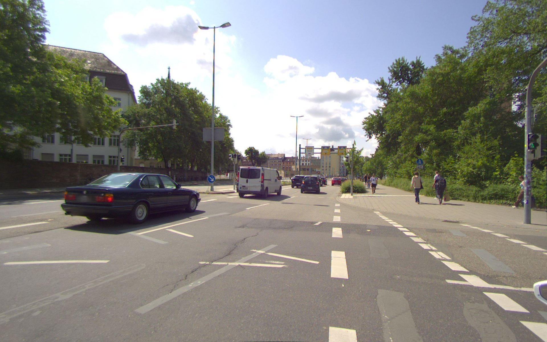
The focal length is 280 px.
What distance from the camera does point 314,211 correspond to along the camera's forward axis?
1140 cm

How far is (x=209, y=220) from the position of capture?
8536 mm

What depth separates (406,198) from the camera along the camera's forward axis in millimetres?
17421

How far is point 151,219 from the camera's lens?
27.4 feet

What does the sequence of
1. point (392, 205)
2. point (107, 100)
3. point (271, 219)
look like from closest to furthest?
1. point (271, 219)
2. point (392, 205)
3. point (107, 100)

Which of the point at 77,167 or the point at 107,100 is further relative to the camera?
the point at 77,167

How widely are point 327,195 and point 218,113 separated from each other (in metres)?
41.3

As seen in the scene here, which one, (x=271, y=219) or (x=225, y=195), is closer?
(x=271, y=219)

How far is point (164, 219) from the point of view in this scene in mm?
8452

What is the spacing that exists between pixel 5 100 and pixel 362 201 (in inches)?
897

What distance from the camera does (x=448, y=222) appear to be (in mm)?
9320

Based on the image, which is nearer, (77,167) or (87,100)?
(87,100)

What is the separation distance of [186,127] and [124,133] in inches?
355

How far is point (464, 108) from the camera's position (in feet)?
71.8

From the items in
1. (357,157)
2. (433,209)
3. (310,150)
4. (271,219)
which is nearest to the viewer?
(271,219)

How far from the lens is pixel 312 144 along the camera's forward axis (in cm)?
5760

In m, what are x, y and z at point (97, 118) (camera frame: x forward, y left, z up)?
(24.29, 15.47, 4.52)

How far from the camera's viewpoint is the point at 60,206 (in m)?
6.67

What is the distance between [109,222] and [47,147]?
49190 millimetres

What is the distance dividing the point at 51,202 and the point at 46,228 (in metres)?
0.62

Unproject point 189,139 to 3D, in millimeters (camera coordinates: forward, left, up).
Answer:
(46134, 14114, 5355)

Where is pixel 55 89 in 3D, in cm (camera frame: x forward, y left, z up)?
(2028, 1593, 581)

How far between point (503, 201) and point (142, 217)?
1757cm
